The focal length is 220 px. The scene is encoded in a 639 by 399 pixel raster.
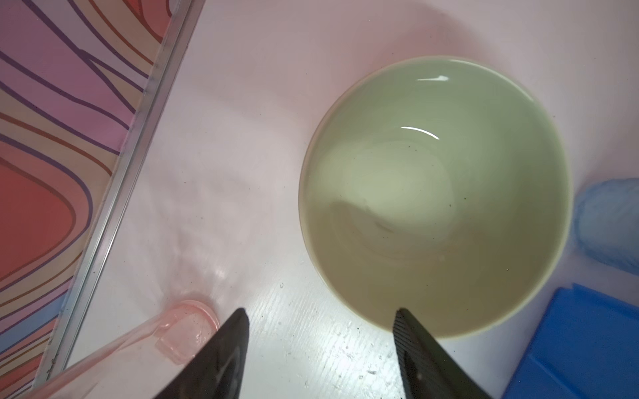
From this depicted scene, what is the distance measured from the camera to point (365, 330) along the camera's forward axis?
0.207 m

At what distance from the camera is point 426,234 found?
0.197 meters

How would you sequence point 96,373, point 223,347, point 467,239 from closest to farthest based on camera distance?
1. point 223,347
2. point 96,373
3. point 467,239

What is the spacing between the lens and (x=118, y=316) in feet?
0.718

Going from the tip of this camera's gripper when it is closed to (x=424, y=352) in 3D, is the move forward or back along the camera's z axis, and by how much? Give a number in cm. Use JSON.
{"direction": "back", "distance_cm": 2.5}

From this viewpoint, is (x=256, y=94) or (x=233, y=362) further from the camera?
(x=256, y=94)

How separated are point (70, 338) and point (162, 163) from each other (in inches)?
8.46

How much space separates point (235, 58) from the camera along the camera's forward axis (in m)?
0.199

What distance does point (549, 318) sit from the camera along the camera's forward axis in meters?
0.194

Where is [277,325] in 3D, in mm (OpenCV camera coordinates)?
(-42, 115, 211)

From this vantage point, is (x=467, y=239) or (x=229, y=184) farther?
(x=229, y=184)

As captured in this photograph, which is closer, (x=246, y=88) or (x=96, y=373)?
(x=96, y=373)

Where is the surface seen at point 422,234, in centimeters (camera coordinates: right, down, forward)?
(8.9, 3.2, 19.8)

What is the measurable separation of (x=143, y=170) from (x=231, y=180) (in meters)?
0.085

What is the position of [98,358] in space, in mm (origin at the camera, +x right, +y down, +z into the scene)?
(-134, 91, 134)

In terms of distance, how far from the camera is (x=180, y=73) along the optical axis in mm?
202

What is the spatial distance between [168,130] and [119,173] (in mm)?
105

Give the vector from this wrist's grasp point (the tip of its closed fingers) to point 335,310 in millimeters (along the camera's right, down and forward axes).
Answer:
(13, 48, 114)

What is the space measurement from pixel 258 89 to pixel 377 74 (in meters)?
0.115

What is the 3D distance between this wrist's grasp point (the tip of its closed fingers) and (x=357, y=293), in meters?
0.063

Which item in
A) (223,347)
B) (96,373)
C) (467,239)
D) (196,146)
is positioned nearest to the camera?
(223,347)

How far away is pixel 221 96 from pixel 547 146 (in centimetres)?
24.2

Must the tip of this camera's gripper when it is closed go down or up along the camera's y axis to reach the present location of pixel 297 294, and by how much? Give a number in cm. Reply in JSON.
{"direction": "down", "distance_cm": 3.5}

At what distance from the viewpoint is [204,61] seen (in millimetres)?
201

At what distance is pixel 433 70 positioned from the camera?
0.450ft

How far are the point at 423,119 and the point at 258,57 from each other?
15.0cm

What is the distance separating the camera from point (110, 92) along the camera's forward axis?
0.223 m
